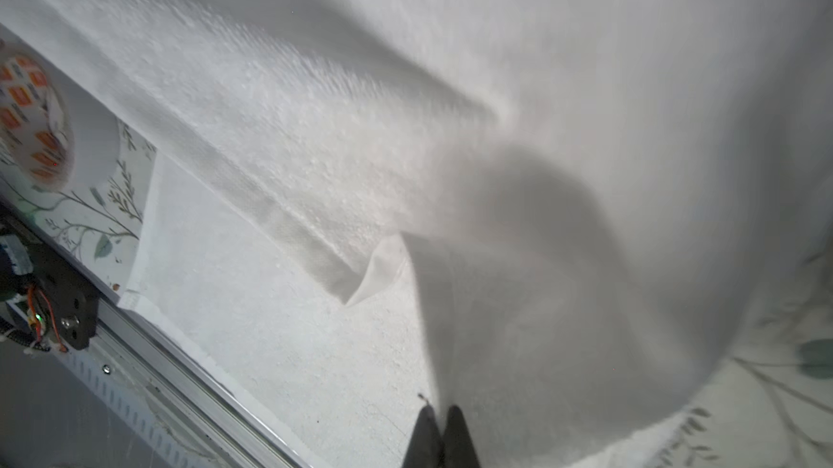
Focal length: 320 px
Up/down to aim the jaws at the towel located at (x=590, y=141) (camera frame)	up
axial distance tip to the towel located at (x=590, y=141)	7.2 centimetres
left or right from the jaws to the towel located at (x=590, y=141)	right
